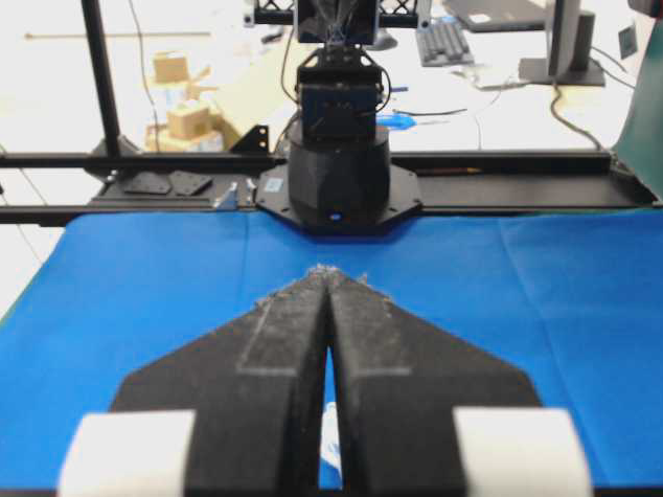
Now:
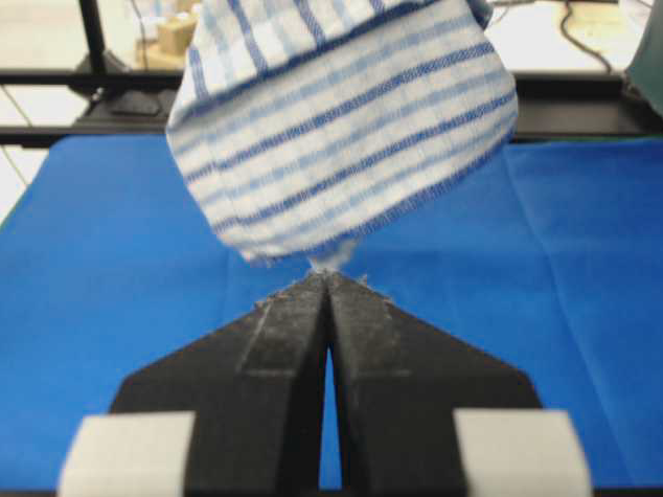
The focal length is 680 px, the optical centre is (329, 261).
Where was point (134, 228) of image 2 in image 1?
[145, 300]
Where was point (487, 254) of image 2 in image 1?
[485, 321]
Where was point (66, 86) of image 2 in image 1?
[82, 168]
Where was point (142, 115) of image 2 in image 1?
[154, 194]
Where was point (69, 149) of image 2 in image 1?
[84, 226]
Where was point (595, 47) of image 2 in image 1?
[584, 126]
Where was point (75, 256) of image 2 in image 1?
[88, 327]
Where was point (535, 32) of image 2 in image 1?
[527, 114]
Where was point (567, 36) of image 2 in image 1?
[557, 116]
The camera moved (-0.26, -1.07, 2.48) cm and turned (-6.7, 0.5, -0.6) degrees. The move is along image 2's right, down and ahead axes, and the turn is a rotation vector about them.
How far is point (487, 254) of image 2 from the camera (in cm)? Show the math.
Match in image 1: (485, 321)
Lens distortion: small
Without the rotation = (485, 321) rotated by (6.7, -0.5, 0.6) degrees = (478, 243)
Parallax in y = 243 - 254 = -11 px
Pixels from centre = 243 - 261 = -18 px
Depth = (focal length × move down - pixels from centre × move ahead) / parallax = (680 × (-1.07) - (-18) × 2.48) / (-11) = (-727.6 - (-44.64)) / (-11) = -682.96 / (-11) = 62.1 cm
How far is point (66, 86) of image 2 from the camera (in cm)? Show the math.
Match in image 1: (82, 168)
Lens distortion: small
Without the rotation = (82, 168) rotated by (6.7, -0.5, 0.6) degrees = (71, 82)
Parallax in x = 71 - 66 = 5 px, too small to triangulate
Depth ≈ 90.2 cm
